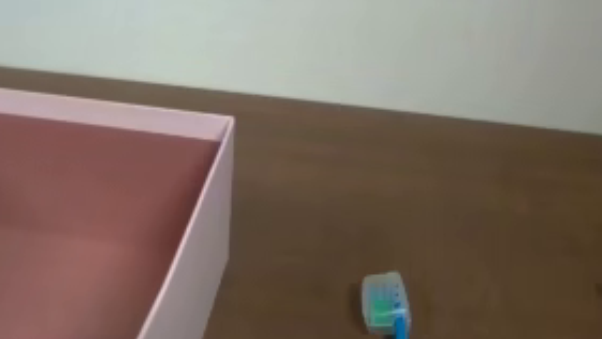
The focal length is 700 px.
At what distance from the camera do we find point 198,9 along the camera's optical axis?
603 millimetres

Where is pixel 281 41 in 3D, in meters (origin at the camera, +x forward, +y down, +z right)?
(0.611, -0.112, -0.018)

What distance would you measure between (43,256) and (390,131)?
0.305 m

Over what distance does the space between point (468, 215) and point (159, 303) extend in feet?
0.964

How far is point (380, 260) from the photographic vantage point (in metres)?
0.426

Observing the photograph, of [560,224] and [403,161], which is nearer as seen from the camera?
[560,224]

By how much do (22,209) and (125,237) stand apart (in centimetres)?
6.4

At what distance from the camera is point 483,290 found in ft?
1.346

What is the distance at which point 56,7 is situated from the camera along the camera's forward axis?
61.2 cm

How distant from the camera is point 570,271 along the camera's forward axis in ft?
1.426

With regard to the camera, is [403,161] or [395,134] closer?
[403,161]

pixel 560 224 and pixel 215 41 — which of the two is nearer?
pixel 560 224

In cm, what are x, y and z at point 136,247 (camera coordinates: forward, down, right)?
(41.0, 4.7, -9.9)

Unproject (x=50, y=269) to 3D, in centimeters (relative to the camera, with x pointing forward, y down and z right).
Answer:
(38.6, 5.6, -14.2)

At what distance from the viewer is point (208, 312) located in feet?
1.196

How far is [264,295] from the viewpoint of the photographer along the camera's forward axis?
386 millimetres

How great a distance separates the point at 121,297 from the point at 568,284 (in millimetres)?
262

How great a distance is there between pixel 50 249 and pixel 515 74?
41.2cm

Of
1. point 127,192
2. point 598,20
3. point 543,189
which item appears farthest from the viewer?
point 598,20

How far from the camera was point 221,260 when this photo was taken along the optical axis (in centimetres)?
38.4

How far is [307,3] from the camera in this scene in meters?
0.594

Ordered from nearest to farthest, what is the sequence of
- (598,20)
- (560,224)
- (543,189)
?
(560,224) < (543,189) < (598,20)

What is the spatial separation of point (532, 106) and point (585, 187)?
11.2 cm
